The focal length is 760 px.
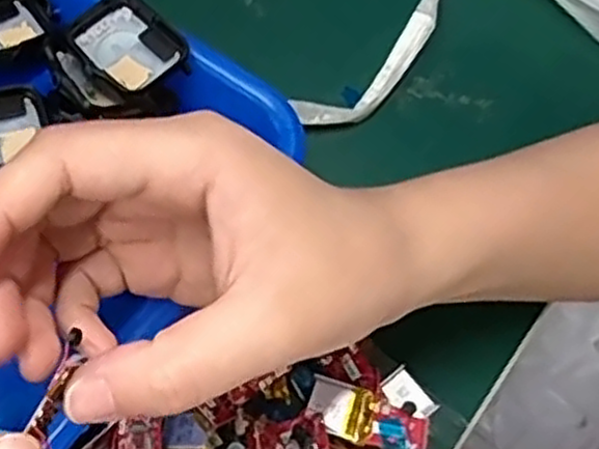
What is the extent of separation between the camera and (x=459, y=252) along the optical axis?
0.779 feet

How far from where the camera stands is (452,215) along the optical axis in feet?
0.792

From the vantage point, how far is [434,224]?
0.772 feet

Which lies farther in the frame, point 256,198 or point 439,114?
point 439,114

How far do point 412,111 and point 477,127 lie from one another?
3.2 centimetres

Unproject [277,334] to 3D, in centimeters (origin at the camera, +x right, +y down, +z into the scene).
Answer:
(-0.6, 2.7, 18.9)

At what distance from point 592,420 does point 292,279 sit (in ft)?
2.309

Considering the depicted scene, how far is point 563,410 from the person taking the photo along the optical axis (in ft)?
2.684

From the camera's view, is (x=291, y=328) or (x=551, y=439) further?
(x=551, y=439)

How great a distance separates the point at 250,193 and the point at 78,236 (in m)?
0.058

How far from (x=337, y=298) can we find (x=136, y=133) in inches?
2.61

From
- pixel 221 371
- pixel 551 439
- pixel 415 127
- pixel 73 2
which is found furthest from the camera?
pixel 551 439

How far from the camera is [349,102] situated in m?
0.371

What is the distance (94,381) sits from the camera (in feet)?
0.574

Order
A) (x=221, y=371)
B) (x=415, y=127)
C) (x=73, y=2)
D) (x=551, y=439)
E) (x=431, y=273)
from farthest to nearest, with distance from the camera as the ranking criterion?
(x=551, y=439) > (x=415, y=127) > (x=73, y=2) > (x=431, y=273) > (x=221, y=371)

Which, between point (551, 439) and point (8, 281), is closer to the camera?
point (8, 281)

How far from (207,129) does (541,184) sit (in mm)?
121

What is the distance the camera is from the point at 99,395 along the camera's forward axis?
6.90 inches

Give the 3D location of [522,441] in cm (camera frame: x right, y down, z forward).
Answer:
(21.2, 21.5, 80.9)

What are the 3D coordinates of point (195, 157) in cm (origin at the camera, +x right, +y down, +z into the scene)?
(-2.6, -1.7, 18.8)

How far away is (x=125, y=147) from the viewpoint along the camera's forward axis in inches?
7.11

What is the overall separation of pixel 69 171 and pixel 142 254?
0.055 meters

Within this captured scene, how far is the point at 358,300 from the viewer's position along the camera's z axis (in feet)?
0.671
